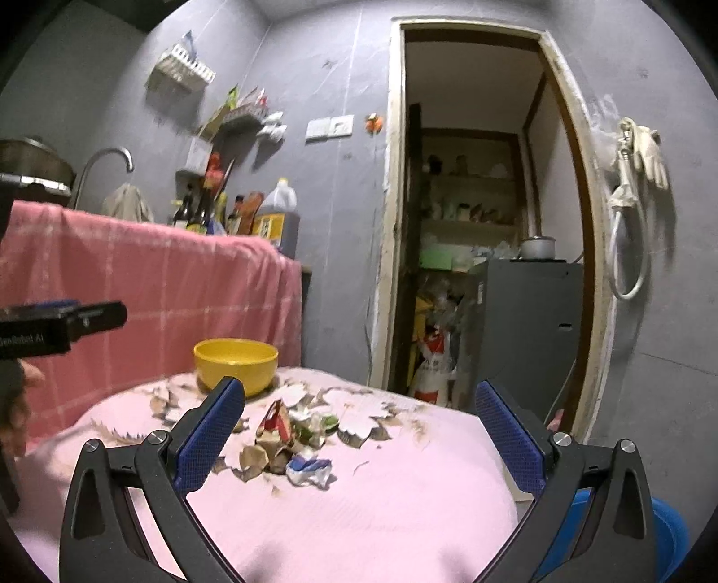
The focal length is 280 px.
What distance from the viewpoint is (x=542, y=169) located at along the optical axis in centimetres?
136.5

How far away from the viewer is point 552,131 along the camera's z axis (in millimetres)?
1080

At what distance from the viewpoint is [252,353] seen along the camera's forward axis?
453mm

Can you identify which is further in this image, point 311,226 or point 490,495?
point 311,226

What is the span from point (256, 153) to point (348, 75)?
1.563 ft

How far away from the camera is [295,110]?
86.6 centimetres

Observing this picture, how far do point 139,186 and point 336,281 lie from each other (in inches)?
29.76

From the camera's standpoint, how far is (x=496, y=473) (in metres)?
0.201

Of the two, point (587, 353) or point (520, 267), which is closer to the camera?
point (587, 353)

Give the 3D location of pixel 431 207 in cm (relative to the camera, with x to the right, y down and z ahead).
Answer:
(56.3, -68.8, 194.3)

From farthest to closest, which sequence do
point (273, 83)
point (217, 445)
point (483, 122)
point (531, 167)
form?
point (483, 122)
point (531, 167)
point (273, 83)
point (217, 445)

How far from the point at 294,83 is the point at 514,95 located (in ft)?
4.791

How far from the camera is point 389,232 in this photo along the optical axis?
0.773 meters

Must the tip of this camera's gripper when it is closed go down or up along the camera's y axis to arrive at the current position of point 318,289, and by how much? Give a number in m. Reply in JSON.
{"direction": "up", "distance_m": 0.066}

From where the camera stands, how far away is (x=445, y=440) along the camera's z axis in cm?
26.2

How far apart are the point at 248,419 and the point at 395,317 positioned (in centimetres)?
57.7

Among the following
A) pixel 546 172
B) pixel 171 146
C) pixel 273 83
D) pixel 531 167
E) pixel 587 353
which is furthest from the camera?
pixel 531 167

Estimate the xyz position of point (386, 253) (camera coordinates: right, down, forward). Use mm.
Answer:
(86, -131, 777)

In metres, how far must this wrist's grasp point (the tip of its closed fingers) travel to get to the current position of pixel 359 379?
0.689

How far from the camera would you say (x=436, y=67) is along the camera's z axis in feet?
3.857

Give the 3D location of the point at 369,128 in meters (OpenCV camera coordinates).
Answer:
(0.043, -0.557, 0.782)

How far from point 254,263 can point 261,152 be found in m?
0.622

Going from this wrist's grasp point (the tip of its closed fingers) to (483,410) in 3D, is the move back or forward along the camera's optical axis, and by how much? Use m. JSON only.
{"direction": "back", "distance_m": 0.033}

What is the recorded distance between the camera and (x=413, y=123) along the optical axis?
154.7 centimetres

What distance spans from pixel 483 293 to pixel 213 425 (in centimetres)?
113.6

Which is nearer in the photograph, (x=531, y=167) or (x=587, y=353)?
(x=587, y=353)

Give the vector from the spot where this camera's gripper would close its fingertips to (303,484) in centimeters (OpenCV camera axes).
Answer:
(-4.6, 12.1, 6.4)
